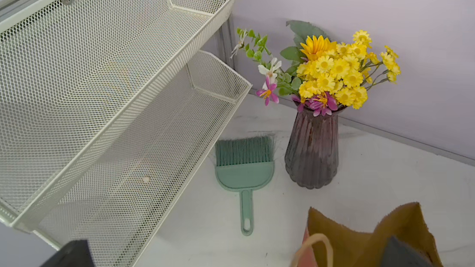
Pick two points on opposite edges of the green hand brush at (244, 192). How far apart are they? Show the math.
Real span ~ 19.0 cm
Edge pixels: (244, 137), (244, 235)
Span in pixels = 235 - 137 = 98 px
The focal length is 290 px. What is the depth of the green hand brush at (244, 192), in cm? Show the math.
Distance from the camera = focal length * real span / span in pixels = 290 * 19.0 / 98 = 56.2 cm
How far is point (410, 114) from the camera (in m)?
0.593
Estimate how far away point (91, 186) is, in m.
0.417
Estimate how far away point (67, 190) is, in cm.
24.6
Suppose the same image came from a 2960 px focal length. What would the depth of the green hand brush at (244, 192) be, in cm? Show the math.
Distance from the camera = focal length * real span / span in pixels = 2960 * 19.0 / 98 = 573.9 cm
